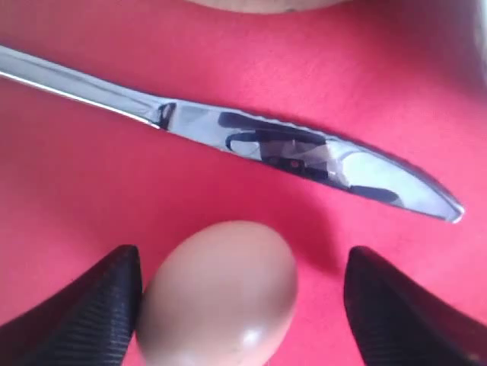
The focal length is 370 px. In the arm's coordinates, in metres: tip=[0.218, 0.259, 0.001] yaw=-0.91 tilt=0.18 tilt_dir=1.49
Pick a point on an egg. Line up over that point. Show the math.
Egg: pixel (221, 293)
Spot straight below the gripper: (246, 273)
Gap right in the picture ~ -0.005 m
Gap up in the picture ~ 0.004 m
Picture right, in the arm's axes = (cos(yaw), sin(yaw)) = (cos(-0.91), sin(-0.91)) = (0.614, -0.790)
Picture up, in the arm's axes = (-sin(yaw), cos(yaw)) = (0.790, 0.614)
Move = gap right * picture right + gap up * picture up = -0.005 * (0.614, -0.790) + 0.004 * (0.790, 0.614) = (0.000, 0.006) m
Goal = tip + move = (0.218, 0.259) + (0.000, 0.006) = (0.218, 0.265) m
Distance to move = sqrt(0.000**2 + 0.006**2) = 0.006 m
Lined up to begin with (within 0.02 m)? 0.006 < 0.02, so yes
